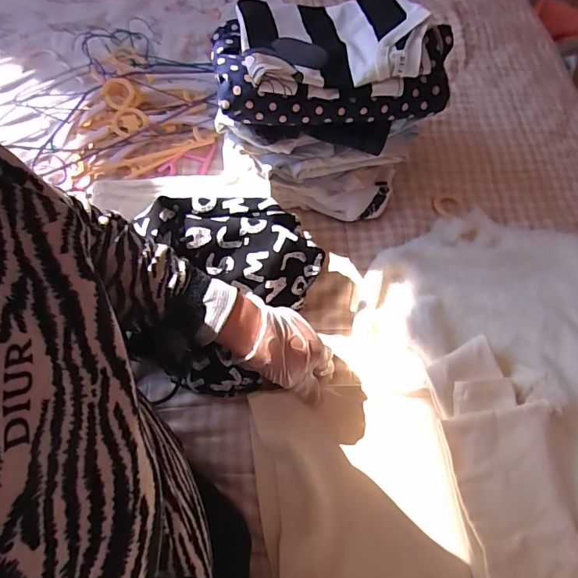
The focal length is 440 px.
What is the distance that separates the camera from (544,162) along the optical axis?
764 millimetres

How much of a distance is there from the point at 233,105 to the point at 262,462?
404 millimetres

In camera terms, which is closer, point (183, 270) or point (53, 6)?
point (183, 270)

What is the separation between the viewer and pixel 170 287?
0.41 meters

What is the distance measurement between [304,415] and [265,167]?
31.3 cm

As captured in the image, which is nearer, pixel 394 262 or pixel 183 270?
pixel 183 270

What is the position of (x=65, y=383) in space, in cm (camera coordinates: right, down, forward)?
(-11.0, 4.7, 20.5)

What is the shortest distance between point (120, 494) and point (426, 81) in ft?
1.72

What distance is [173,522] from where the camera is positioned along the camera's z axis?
33.1 cm

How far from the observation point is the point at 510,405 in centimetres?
50.0

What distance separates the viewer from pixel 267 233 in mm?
526

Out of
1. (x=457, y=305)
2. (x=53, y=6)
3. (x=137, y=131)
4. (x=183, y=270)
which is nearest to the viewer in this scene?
(x=183, y=270)

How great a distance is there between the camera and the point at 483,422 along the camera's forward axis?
0.49 meters

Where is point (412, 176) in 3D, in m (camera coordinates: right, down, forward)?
(0.190, -0.175, 0.711)

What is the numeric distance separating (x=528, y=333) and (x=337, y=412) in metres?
0.28

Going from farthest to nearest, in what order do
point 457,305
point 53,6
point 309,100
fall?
point 53,6 > point 457,305 > point 309,100

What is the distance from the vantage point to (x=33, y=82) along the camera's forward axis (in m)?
0.74

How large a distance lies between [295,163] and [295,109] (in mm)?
84

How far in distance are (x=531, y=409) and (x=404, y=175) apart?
389 millimetres

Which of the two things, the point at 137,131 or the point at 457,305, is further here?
the point at 137,131

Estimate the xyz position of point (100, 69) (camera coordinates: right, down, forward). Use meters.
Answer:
(-0.318, -0.367, 0.721)

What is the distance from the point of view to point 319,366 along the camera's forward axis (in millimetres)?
500

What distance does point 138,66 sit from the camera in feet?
2.51
